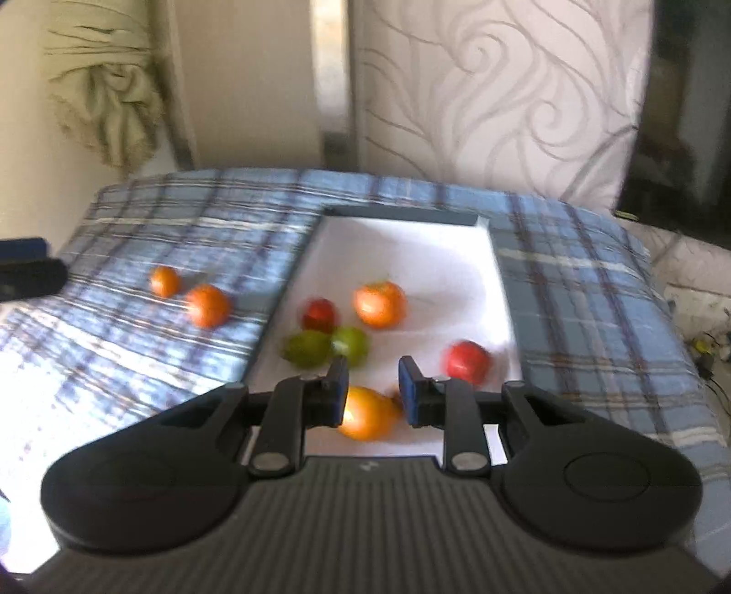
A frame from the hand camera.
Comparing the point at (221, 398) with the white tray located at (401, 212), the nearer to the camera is the point at (221, 398).
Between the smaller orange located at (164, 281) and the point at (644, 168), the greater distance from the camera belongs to the point at (644, 168).
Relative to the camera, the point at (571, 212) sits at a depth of 40.2 centimetres.
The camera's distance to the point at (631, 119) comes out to 40.8 centimetres.
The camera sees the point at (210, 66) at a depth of 46.3 centimetres.
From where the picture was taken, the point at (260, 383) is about 20.5 centimetres away.
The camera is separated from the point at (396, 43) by 44.2 centimetres.
